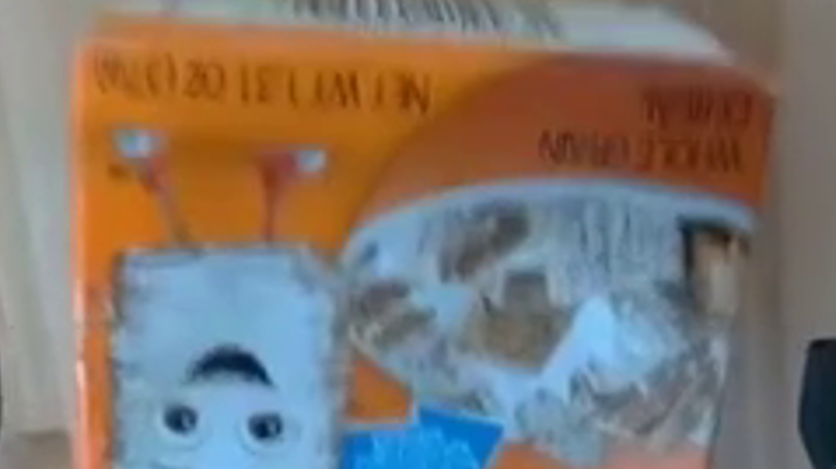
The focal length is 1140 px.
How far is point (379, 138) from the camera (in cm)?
12.0
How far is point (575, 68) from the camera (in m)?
0.117
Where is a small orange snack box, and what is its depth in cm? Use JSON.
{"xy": [421, 187], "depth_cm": 12.1}
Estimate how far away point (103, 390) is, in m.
0.131
